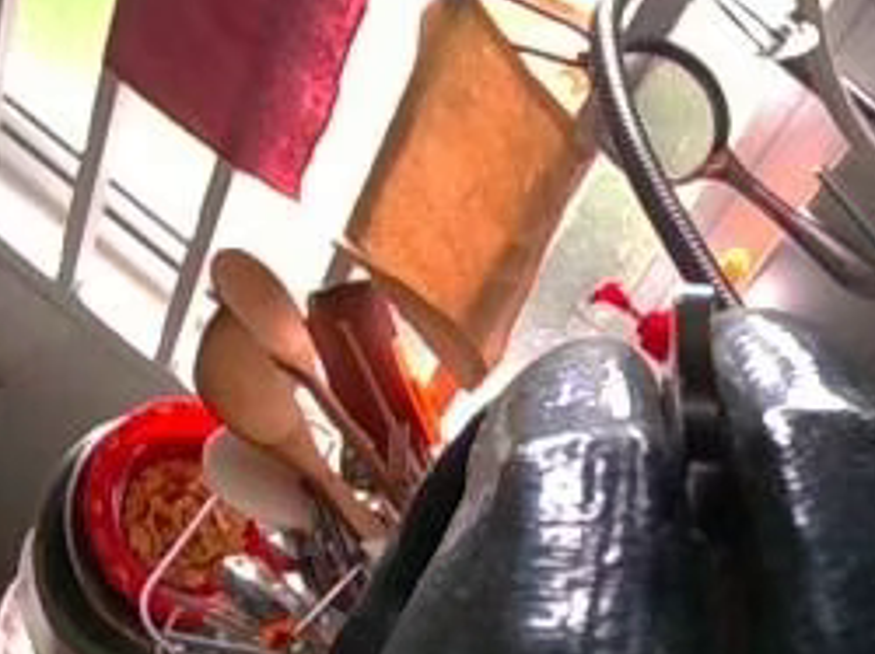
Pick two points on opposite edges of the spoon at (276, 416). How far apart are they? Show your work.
True size ≈ 12.9 cm
Endpoints: (200, 340), (351, 491)
Size in the image = √((351 − 200)² + (491 − 340)²) = 214 px
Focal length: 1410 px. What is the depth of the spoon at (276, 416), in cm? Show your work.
Distance from the camera = focal length × true size / size in the image = 1410 × 12.9 / 214 = 85.0 cm
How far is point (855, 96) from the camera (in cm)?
64.4
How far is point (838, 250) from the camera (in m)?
0.74
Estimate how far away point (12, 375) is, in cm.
109.7
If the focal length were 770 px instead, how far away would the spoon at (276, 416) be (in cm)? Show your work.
Distance from the camera = focal length × true size / size in the image = 770 × 12.9 / 214 = 46.4 cm
